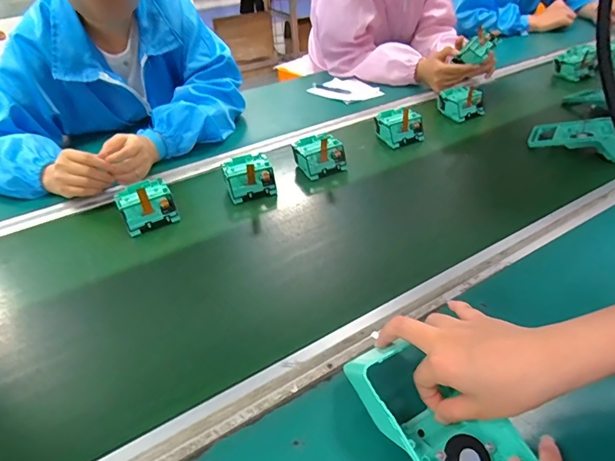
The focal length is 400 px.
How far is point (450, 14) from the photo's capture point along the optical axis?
1072 mm

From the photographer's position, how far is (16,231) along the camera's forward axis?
0.615 metres

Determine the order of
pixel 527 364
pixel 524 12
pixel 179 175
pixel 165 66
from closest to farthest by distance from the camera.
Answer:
pixel 527 364
pixel 179 175
pixel 165 66
pixel 524 12

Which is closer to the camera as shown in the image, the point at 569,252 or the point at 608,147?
the point at 569,252

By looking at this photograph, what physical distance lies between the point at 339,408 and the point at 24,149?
639 millimetres

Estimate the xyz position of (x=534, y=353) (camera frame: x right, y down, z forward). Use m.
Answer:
(0.153, 0.083, 0.271)

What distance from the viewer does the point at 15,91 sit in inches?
28.28

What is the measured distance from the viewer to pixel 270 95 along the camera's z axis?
1068mm

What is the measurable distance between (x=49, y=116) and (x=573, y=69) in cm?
114.0

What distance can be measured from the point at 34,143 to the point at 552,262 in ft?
2.552

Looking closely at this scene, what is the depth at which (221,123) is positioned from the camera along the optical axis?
2.583 ft

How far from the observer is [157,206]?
591 millimetres

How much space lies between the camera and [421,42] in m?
1.115

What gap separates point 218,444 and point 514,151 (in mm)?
679

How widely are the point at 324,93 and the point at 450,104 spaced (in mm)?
306

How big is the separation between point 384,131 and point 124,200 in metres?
0.464

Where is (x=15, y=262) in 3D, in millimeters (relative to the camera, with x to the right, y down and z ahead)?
(-406, 44, 560)

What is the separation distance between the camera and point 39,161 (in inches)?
25.75

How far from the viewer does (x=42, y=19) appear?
0.707m

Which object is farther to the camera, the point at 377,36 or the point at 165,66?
the point at 377,36

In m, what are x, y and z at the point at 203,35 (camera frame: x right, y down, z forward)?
(-0.210, -0.394, 0.810)

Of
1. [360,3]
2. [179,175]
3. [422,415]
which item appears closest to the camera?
[422,415]

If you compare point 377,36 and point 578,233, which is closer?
point 578,233
